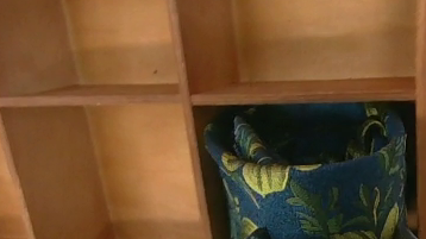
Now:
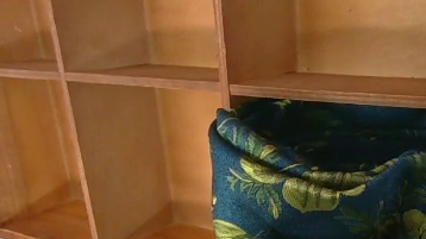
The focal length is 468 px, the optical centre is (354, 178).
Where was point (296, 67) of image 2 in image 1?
[239, 77]
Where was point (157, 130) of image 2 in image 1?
[91, 151]
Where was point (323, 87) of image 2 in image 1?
[280, 91]
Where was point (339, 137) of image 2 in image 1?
[296, 135]
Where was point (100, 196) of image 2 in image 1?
[42, 223]
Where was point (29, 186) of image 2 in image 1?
out of view
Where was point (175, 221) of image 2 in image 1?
out of view
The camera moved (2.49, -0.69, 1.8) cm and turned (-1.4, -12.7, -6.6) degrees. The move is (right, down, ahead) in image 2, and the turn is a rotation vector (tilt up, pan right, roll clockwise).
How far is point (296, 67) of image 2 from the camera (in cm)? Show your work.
In image 1: (239, 77)
Lens distortion: small
With the camera's turn undone = (239, 77) rotated by (1.4, 12.7, 6.6) degrees = (357, 61)
Shift in x = 357 - 296 = 61 px
Pixels from centre = 357 - 354 = 3 px
Depth = (focal length * move right - pixels from centre * move ahead) / shift = (468 * 2.49 - 3 * 1.8) / 61 = (1165.32 - 5.4) / 61 = 1159.92 / 61 = 19.0 cm
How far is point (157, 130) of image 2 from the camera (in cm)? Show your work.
In image 1: (91, 151)
Lens distortion: small
With the camera's turn undone = (91, 151) rotated by (1.4, 12.7, 6.6) degrees = (218, 121)
Shift in x = 218 - 157 = 61 px
Pixels from centre = 218 - 354 = -136 px
Depth = (focal length * move right - pixels from centre * move ahead) / shift = (468 * 2.49 - (-136) * 1.8) / 61 = (1165.32 - (-244.8)) / 61 = 1410.12 / 61 = 23.1 cm
